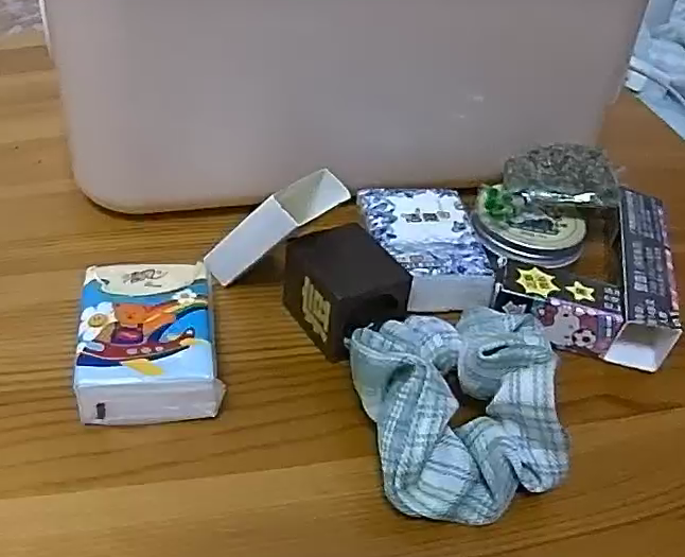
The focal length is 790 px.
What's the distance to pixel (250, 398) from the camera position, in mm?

276 millimeters

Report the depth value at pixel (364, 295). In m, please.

0.281 meters

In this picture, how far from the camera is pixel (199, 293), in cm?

28.6 centimeters

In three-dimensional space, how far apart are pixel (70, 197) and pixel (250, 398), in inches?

6.2 inches

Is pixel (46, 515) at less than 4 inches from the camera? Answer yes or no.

no

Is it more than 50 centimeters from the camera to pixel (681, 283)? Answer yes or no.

no

